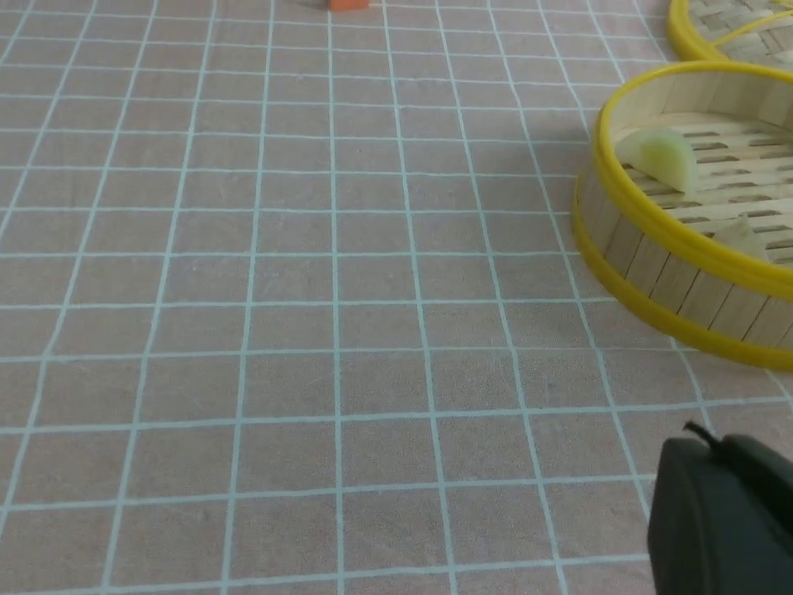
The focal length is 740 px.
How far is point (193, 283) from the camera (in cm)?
42.6
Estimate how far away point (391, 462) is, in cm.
35.8
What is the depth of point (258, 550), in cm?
32.3
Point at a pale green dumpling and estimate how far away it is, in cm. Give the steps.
Location: (655, 149)
Opposite edges: (626, 137), (697, 171)
Span in pixels = sqrt((697 - 626)^2 + (171 - 137)^2) = 79 px
True span: about 5.0 cm
Depth = focal length * true span / span in pixels = 740 * 5.0 / 79 = 46.8 cm
